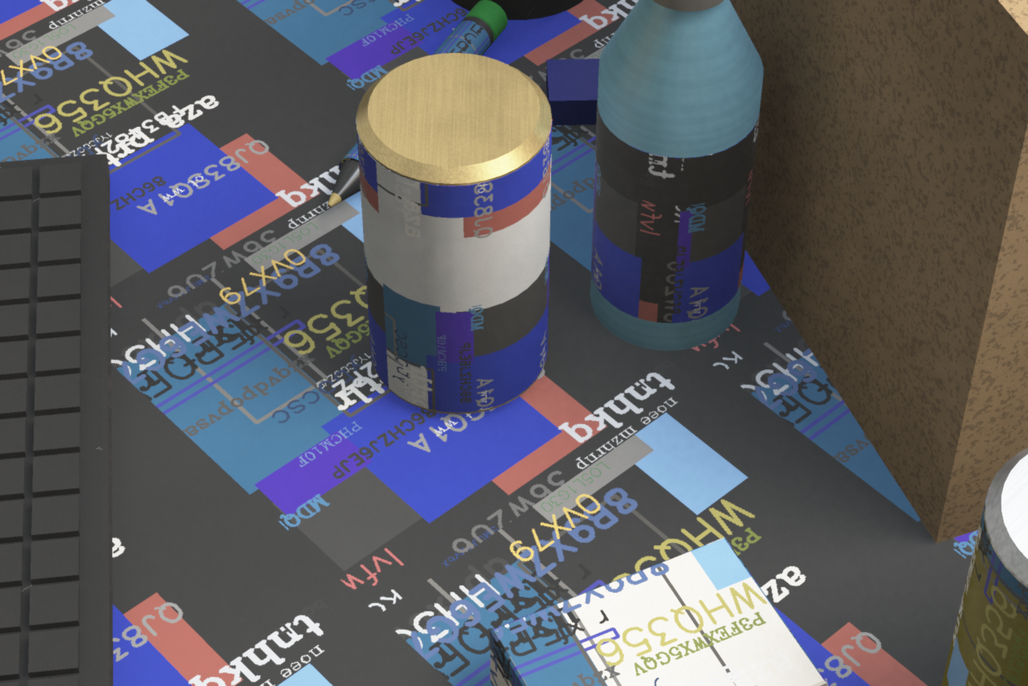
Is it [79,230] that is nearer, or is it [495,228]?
[495,228]

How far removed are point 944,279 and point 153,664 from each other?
0.289 meters

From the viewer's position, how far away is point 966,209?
71.4cm

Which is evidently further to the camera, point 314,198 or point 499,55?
point 499,55

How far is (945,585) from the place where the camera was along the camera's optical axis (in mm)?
792

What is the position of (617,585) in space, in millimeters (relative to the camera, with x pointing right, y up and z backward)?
(34, -79, -753)

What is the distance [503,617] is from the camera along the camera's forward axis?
2.566ft

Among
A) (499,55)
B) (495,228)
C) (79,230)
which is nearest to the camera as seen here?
(495,228)

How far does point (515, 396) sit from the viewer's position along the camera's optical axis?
844 millimetres

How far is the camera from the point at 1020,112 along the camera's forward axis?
0.665m

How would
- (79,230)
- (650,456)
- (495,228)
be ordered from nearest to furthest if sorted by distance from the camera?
(495,228), (650,456), (79,230)

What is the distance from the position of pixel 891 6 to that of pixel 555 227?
0.221 metres

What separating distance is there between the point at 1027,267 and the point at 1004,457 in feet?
0.309

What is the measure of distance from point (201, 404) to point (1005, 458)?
0.289 m

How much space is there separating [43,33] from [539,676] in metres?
0.415

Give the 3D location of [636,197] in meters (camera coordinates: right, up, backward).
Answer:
(0.043, 0.051, -0.815)

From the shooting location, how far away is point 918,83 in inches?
28.44

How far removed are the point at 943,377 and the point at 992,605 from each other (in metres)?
0.117

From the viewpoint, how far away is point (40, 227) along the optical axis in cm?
88.8

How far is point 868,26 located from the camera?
29.35 inches

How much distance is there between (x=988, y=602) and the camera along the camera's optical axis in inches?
26.27

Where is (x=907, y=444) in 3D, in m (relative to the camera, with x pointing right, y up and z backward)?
(0.137, -0.035, -0.805)

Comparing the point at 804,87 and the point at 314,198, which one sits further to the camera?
the point at 314,198
